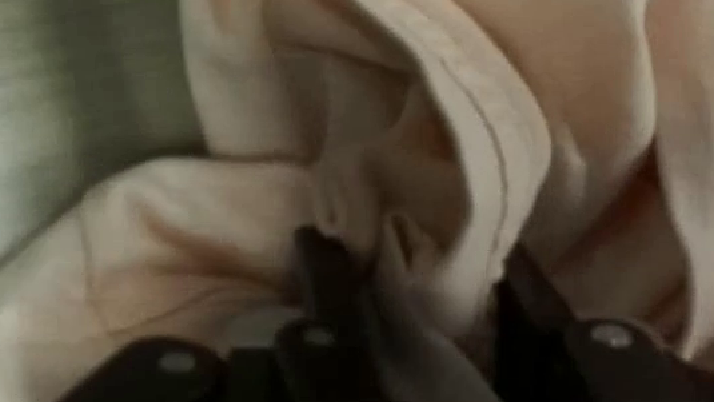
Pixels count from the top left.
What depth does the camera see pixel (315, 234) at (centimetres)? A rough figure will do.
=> 16
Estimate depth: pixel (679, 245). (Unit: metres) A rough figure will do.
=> 0.16
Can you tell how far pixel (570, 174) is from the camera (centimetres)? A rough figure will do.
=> 16
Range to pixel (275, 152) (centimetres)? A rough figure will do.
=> 16
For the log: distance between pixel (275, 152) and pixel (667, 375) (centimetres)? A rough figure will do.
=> 7
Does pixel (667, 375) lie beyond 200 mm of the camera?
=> no
